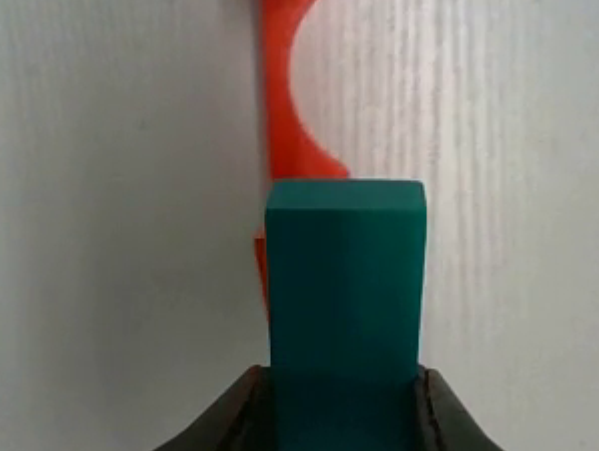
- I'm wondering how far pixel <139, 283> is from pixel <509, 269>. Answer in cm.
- That's roughly 12.8 centimetres.
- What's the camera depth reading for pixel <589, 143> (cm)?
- The camera is 26.3 centimetres from pixel <589, 143>.
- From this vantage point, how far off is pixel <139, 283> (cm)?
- Roughly 27.2 centimetres.
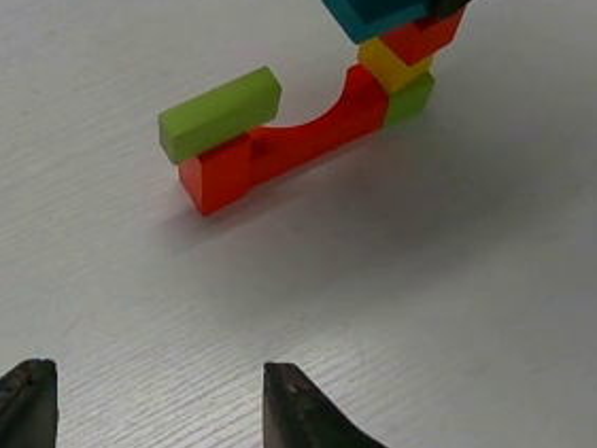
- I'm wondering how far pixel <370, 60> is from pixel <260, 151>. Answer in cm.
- That's roughly 6.9 centimetres.
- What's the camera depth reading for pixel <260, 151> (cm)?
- The camera is 38.3 centimetres from pixel <260, 151>.
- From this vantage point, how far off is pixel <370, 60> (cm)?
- Roughly 40.2 centimetres.
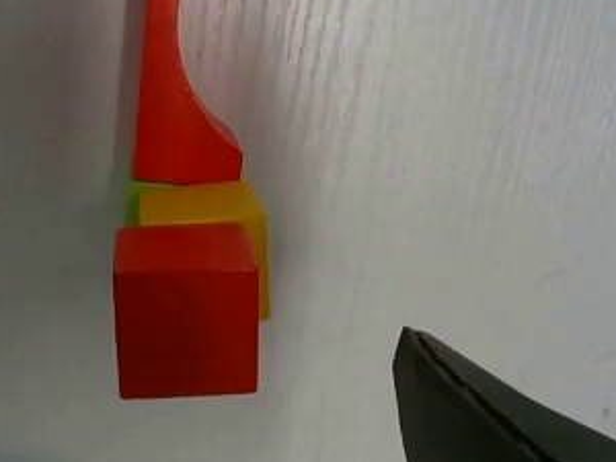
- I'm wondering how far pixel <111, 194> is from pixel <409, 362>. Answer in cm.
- That's roughly 9.5 centimetres.
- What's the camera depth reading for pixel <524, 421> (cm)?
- The camera is 10.3 centimetres from pixel <524, 421>.
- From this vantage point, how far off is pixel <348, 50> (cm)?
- Roughly 20.3 centimetres.
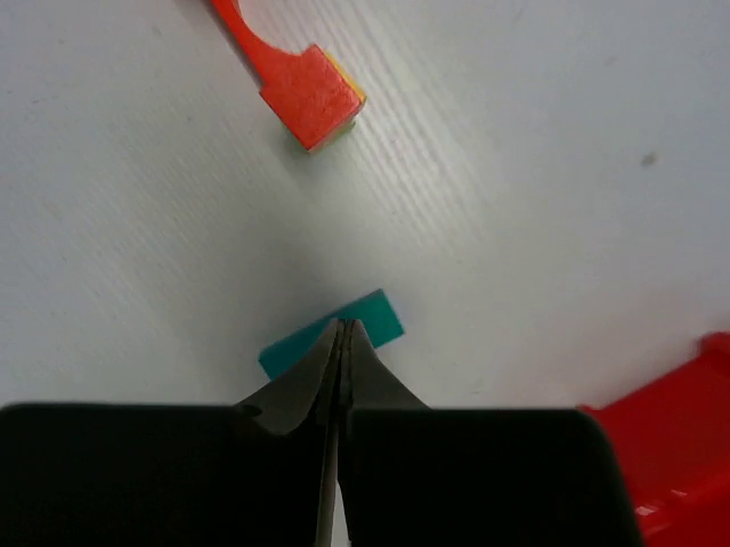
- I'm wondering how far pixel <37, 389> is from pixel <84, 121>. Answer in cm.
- That's roughly 14.7 centimetres.
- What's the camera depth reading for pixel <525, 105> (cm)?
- The camera is 22.7 centimetres from pixel <525, 105>.
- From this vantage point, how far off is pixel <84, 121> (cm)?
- Roughly 21.4 centimetres.
